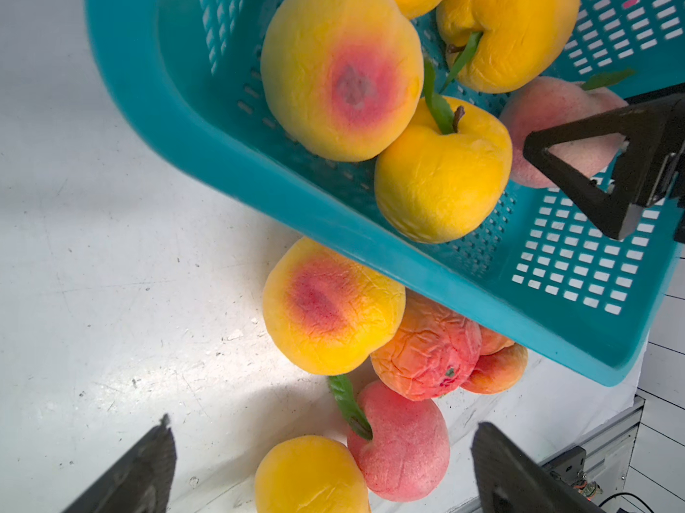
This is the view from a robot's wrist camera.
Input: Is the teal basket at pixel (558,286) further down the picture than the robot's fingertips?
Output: No.
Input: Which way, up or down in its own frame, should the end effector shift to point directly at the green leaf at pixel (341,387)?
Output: Down.
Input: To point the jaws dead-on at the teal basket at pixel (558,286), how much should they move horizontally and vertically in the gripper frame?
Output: Right by 204 millimeters, down by 59 millimeters.
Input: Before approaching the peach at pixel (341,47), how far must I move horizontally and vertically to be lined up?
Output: Right by 11 millimeters, up by 97 millimeters.
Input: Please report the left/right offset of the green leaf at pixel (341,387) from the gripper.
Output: Right by 21 millimeters.
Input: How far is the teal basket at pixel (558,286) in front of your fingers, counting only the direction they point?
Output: 167 millimeters.
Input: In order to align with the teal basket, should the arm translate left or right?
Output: Right.
